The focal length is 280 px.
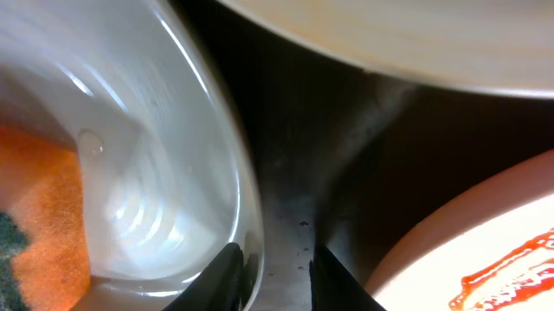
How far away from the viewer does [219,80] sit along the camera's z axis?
0.250 feet

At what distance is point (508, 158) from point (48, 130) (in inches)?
5.30

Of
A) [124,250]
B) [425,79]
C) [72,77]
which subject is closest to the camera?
[425,79]

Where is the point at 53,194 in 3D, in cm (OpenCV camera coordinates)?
(-7.6, 1.4, 9.5)

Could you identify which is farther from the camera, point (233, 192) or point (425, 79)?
point (233, 192)

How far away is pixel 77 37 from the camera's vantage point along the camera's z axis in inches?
3.04

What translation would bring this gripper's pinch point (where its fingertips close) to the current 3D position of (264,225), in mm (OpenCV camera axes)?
(-3, -10, 4)

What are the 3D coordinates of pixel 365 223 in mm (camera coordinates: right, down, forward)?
(29, 22, 89)

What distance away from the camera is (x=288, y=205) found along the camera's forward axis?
3.63 inches

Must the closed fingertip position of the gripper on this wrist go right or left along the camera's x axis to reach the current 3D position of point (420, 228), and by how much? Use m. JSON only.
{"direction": "right", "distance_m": 0.039}

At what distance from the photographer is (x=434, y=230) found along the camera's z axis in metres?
0.069

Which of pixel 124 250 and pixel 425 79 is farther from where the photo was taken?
pixel 124 250

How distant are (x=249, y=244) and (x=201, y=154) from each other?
0.038 metres

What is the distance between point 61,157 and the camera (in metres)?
0.093

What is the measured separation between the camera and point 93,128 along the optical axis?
0.296 feet

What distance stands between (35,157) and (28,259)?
0.134 ft

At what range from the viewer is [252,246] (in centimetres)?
10.1

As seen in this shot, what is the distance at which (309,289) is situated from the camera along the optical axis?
11.3 centimetres

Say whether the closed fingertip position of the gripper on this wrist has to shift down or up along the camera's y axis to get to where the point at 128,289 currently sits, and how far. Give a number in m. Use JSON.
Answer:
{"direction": "down", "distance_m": 0.032}

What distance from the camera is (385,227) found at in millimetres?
88

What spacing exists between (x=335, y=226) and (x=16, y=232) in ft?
0.338

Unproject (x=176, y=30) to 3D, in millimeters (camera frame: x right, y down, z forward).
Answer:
(-25, -31, 70)

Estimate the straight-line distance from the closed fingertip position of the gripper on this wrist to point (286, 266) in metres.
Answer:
0.017

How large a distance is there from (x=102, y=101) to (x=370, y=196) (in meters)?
0.086

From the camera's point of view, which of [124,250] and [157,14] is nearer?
[157,14]

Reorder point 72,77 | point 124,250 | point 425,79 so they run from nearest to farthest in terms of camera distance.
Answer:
point 425,79 → point 72,77 → point 124,250

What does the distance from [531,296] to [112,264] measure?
0.158 meters
